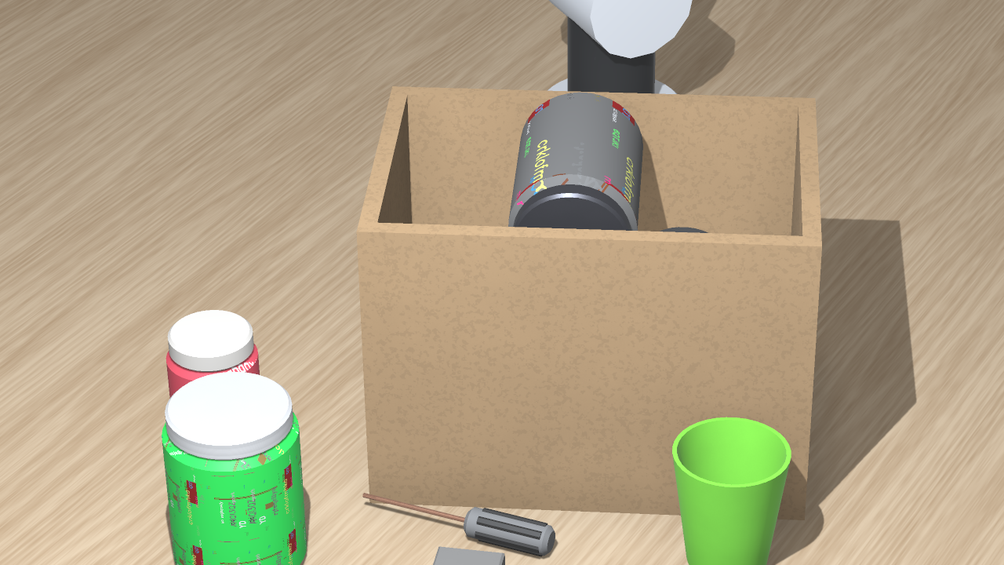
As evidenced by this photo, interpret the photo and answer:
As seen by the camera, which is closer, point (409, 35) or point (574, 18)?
point (574, 18)

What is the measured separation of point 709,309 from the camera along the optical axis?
1.693m

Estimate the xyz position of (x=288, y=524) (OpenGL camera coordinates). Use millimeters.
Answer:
(-140, -159, -1705)

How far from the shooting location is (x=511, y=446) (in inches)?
69.48

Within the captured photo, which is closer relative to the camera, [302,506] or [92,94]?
[302,506]

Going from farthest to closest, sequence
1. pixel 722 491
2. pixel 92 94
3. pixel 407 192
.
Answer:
pixel 92 94 > pixel 407 192 > pixel 722 491

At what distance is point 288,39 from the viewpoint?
94.40 inches

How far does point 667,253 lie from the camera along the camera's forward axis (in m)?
1.672

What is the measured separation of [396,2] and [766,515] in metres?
0.915

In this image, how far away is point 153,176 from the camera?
2.186 metres

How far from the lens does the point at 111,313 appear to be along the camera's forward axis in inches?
79.07

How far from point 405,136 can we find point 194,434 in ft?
0.969

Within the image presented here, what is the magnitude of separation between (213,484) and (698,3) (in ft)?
3.129

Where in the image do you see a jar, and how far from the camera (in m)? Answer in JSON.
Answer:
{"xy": [578, 166], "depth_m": 1.716}

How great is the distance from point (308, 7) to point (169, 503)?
849mm

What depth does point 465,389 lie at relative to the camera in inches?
68.60

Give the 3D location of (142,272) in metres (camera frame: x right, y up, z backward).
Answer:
(-0.285, 0.008, -2.058)

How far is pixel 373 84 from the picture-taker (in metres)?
2.322
